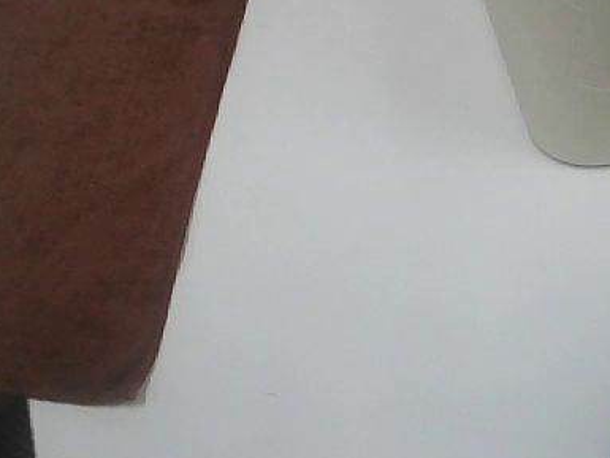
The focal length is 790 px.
The estimated depth of the surface at (354,97) from the camera is 526 millimeters.
The surface at (453,202) lies at roughly 466 millimeters from the camera.
Between the surface at (233,255) and the surface at (187,114), the nearer to the camera turns out to be the surface at (233,255).
The surface at (219,360) and the surface at (61,221) are 134 millimeters apart.
The surface at (187,114) and the surface at (233,255) sit about 121 millimeters from each other.
Along the camera's viewing axis, the surface at (566,51) is 422 millimeters out.
